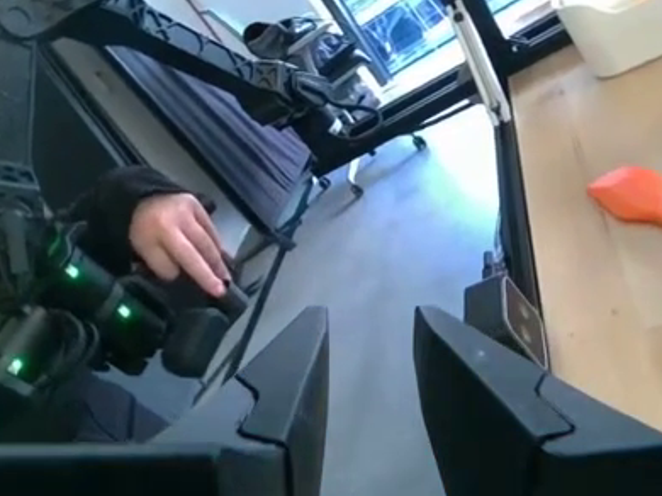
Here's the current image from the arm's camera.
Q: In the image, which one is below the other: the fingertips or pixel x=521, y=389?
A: pixel x=521, y=389
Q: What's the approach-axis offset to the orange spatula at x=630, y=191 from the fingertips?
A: 25.5 cm
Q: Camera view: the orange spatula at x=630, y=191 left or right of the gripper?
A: right
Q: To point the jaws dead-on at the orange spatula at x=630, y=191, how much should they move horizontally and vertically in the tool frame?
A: 19.3 cm to the right / 4.7 cm down
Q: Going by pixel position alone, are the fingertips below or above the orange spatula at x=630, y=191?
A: below
